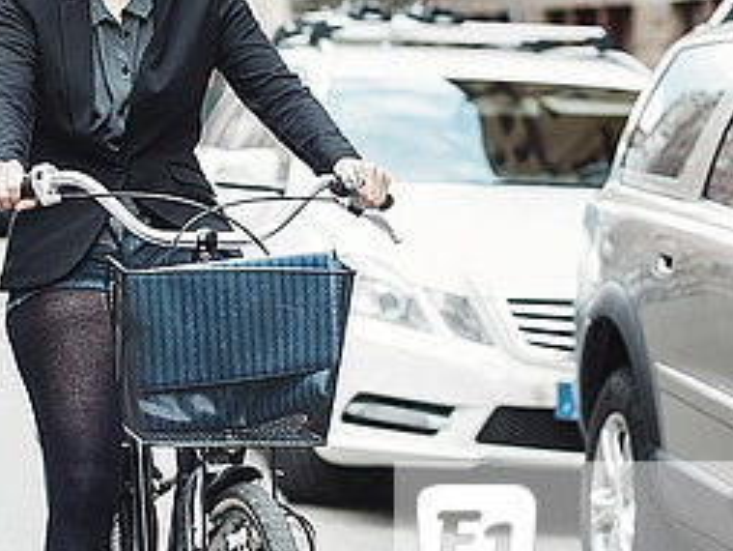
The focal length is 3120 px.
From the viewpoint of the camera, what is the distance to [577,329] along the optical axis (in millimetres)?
8601

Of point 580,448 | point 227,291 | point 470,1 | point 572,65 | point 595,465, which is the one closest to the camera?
point 227,291

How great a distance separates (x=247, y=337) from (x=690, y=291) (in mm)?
2774

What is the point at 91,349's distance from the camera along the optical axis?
18.0 ft

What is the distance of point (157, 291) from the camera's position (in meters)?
4.94

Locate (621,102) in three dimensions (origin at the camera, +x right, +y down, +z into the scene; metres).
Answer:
(0.97, -0.66, 11.94)

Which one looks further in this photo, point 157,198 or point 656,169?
point 656,169

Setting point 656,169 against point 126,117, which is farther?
point 656,169

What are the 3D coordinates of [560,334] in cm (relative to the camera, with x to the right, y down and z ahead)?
(61, 19, 985)

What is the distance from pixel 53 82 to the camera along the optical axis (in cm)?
559

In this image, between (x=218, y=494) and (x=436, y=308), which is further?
(x=436, y=308)

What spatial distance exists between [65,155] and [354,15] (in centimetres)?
763

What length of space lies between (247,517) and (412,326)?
490 cm

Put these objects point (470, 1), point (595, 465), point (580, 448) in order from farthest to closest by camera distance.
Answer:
point (470, 1) > point (580, 448) > point (595, 465)

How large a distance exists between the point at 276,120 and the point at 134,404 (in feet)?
3.07

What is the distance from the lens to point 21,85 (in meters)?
5.51

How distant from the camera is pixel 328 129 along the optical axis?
5689mm

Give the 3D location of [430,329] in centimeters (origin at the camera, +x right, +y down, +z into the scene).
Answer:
(20, 17, 989)

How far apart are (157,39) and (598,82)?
249 inches

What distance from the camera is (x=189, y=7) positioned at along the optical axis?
566cm

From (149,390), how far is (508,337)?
4917 millimetres

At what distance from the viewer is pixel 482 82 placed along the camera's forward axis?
1178 centimetres

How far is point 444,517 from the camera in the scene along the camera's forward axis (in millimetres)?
10233
